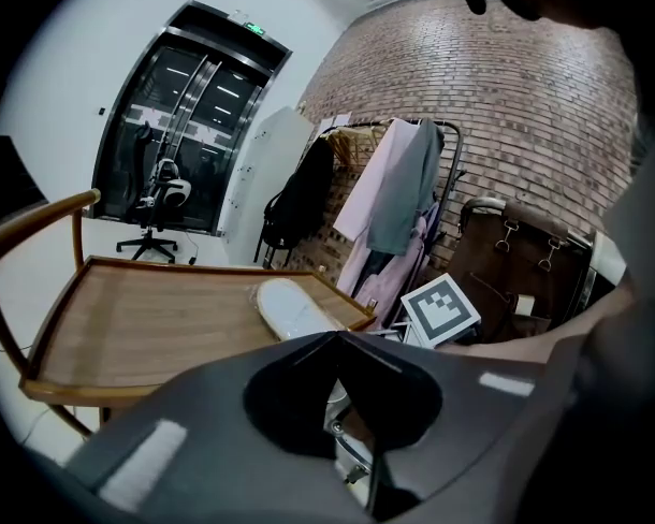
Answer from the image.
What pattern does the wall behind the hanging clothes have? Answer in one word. Brick
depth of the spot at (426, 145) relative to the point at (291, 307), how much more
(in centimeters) 9.9
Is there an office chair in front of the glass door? Yes, a black one on a wheeled base.
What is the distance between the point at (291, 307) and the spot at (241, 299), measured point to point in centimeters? 11.2
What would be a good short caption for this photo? A wide-angle view of a room with a wooden tray table, a clothes rack and a dark glass door.
